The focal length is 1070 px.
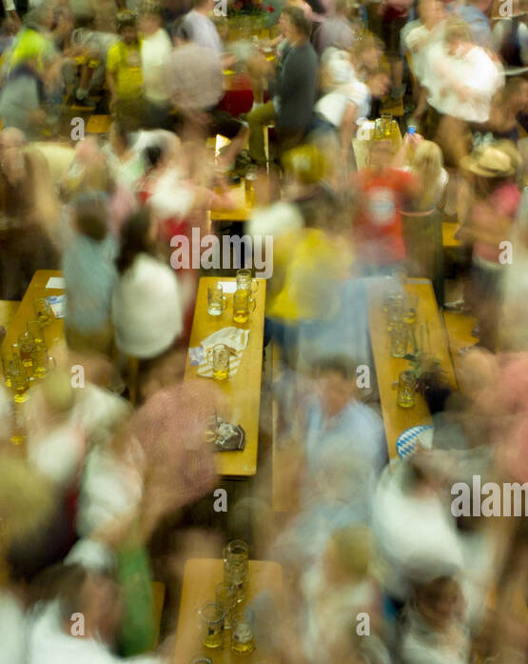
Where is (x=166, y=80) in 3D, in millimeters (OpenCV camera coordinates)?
(-488, -1249, 5264)

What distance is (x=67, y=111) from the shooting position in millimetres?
6569

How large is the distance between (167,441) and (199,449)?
0.47 feet

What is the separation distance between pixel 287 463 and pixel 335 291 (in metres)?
0.61

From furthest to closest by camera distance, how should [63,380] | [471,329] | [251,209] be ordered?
[251,209] > [471,329] > [63,380]

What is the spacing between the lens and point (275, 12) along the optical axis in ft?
21.7

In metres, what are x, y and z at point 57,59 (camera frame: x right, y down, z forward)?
(-1.05, -1.38, 5.34)

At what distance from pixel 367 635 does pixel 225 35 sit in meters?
4.69

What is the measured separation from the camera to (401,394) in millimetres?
3850

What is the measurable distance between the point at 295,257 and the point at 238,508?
0.89m

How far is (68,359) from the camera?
3.29 m

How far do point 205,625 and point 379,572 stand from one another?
54 centimetres

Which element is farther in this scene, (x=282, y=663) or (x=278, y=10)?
(x=278, y=10)

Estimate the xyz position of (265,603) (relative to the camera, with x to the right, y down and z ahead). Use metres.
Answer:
(0.00, 0.76, 3.02)

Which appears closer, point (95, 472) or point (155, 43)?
point (95, 472)

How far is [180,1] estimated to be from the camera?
6.02 m

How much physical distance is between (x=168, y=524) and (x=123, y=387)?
65 centimetres

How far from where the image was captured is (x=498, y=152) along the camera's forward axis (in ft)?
14.0

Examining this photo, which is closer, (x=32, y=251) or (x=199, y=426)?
(x=199, y=426)

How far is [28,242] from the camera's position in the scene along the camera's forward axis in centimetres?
458

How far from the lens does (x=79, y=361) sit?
320 cm

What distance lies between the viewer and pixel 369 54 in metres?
5.45

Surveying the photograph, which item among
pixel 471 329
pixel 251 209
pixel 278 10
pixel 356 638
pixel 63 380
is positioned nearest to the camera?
pixel 356 638
